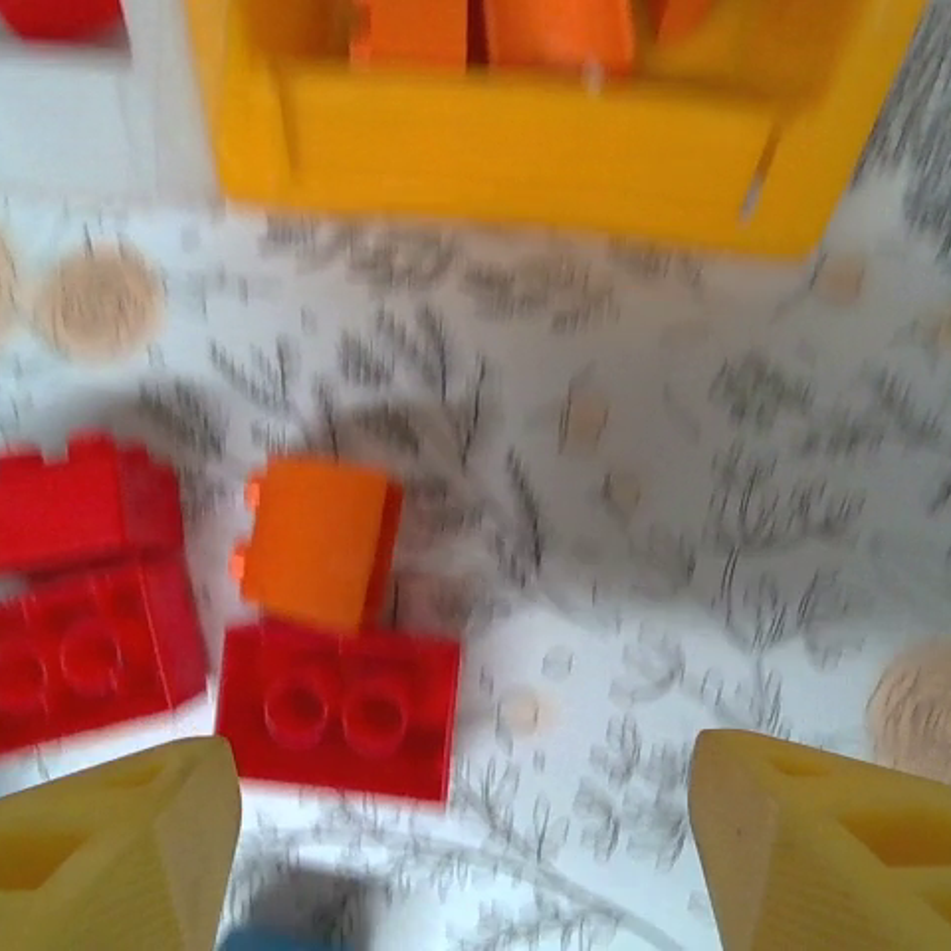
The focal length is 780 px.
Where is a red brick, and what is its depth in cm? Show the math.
Location: (341, 710)
Edge pixels: (218, 697), (454, 722)
Apparent size = √((454 - 218)² + (722 - 697)²) = 237 px
Actual size ≈ 4.8 cm
Distance from the camera = focal length · actual size / apparent size = 780 · 4.8 / 237 = 15.8 cm
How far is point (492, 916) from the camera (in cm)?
17.0
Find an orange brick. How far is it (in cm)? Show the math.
Location: (321, 541)
Edge pixels: (302, 623), (332, 459)
Apparent size = √((332 - 302)² + (623 - 459)²) = 167 px
Actual size ≈ 3.2 cm
Distance from the camera = focal length · actual size / apparent size = 780 · 3.2 / 167 = 14.9 cm
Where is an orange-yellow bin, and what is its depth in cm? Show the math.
Location: (529, 149)
Edge pixels: (211, 127), (870, 127)
Apparent size = 870 - 211 = 659 px
Actual size ≈ 11.9 cm
Distance from the camera = focal length · actual size / apparent size = 780 · 11.9 / 659 = 14.1 cm
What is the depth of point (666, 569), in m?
0.176
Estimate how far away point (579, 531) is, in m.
0.177
